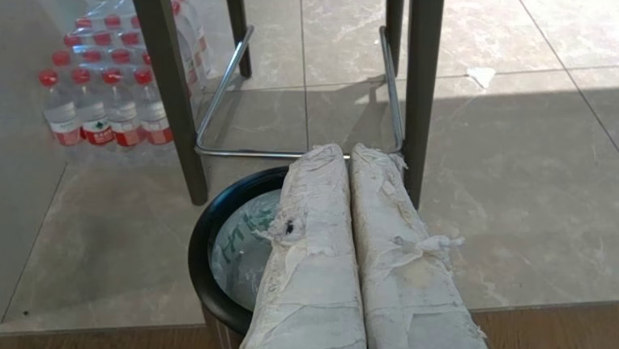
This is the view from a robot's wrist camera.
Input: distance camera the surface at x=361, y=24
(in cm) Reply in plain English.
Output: That's 145.6 cm.
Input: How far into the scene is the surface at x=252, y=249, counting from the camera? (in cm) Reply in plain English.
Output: The surface at x=252, y=249 sits about 56.7 cm away.
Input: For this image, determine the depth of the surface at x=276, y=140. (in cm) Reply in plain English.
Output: Roughly 113.2 cm from the viewpoint.
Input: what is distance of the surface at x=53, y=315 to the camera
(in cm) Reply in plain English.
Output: It's 84.6 cm away.
